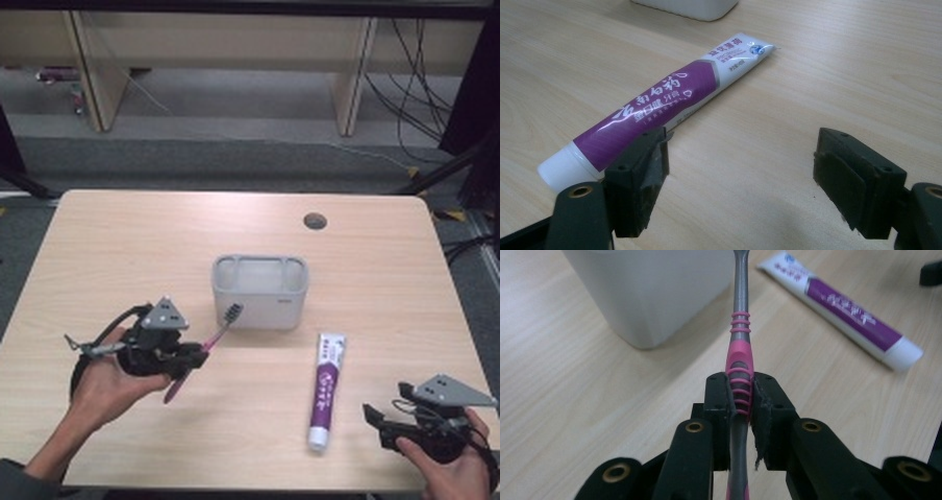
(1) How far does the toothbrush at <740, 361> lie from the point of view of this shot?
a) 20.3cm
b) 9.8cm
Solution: b
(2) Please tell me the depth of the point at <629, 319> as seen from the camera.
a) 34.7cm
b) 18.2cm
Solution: b
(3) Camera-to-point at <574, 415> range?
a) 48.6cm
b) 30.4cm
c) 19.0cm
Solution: c
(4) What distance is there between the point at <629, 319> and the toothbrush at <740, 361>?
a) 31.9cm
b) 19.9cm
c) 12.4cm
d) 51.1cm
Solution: c
